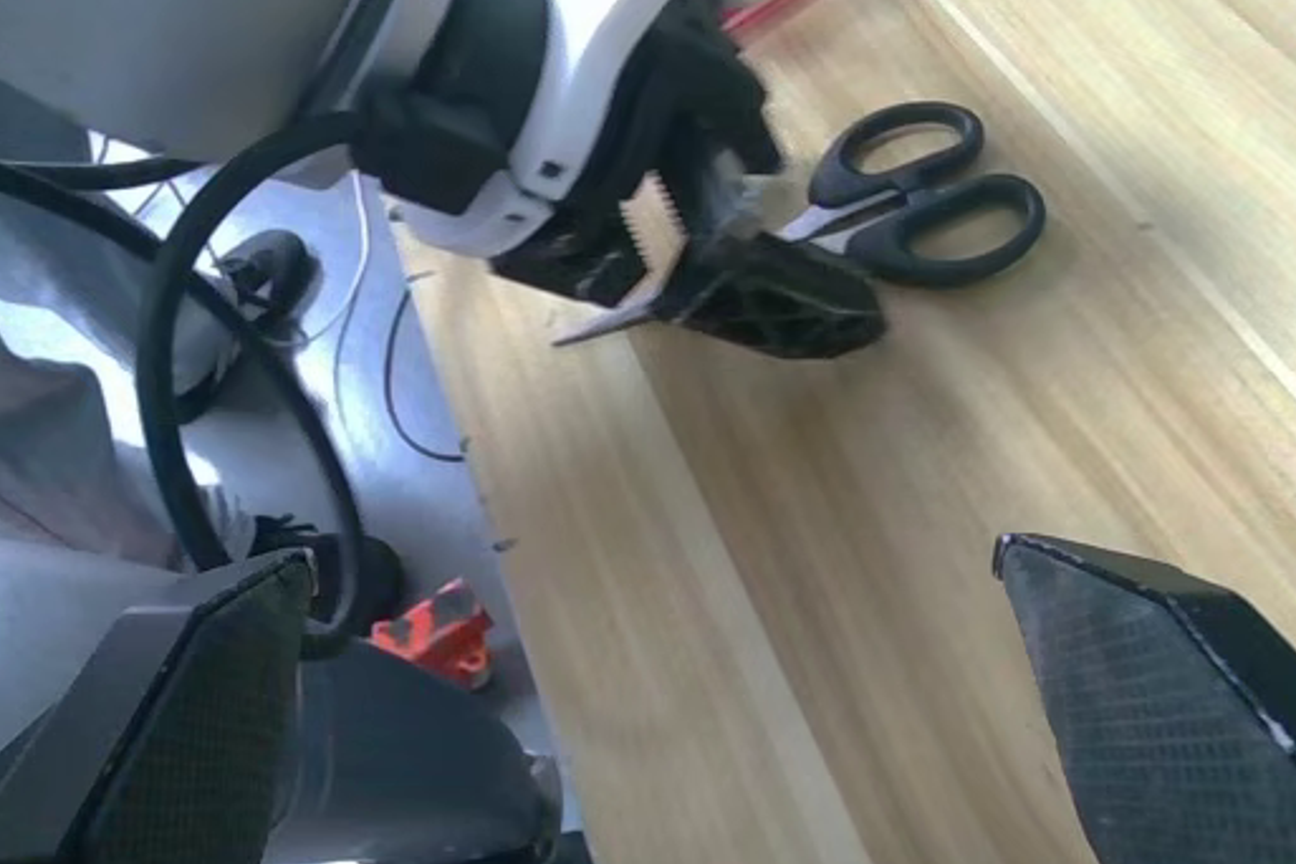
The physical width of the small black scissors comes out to 63mm.
